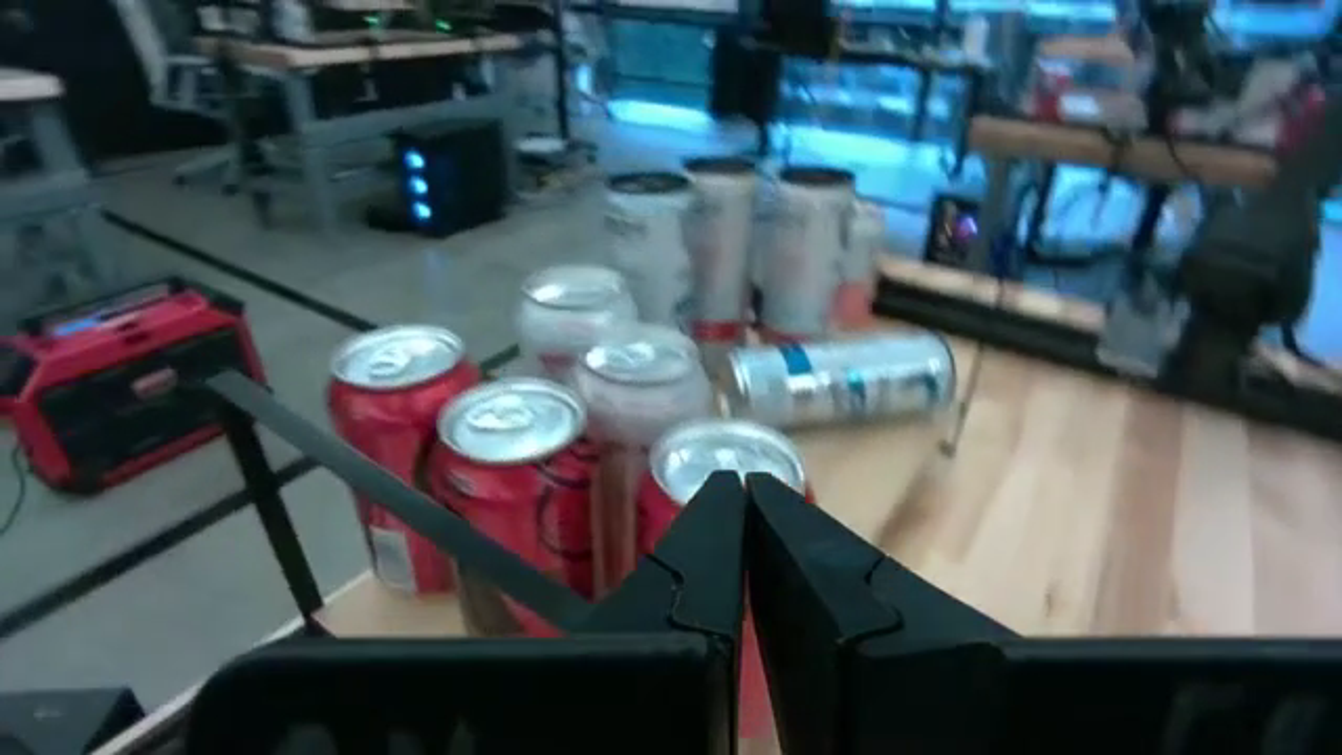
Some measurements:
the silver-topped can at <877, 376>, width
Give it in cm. ~5.5 cm.
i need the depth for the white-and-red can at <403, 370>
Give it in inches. ~11.3 in.
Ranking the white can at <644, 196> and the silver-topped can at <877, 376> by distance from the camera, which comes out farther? The silver-topped can.
